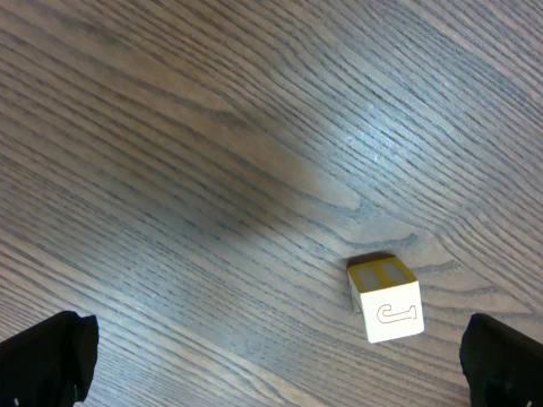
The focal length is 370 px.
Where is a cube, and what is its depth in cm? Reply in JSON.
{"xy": [384, 283], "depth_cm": 18.5}
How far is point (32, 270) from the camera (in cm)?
20.6
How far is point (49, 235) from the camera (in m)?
0.20
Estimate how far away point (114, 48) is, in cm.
17.5
